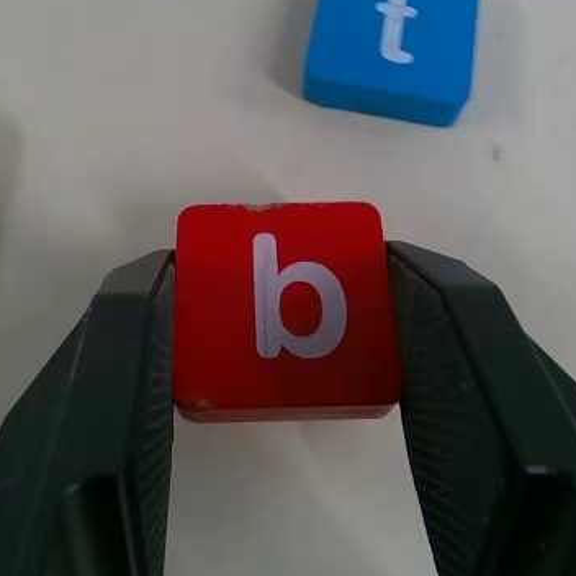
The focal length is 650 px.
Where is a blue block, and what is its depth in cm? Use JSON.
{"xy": [393, 35], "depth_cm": 12.9}
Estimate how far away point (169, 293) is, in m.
0.090
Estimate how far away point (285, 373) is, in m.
0.091
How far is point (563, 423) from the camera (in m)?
0.062
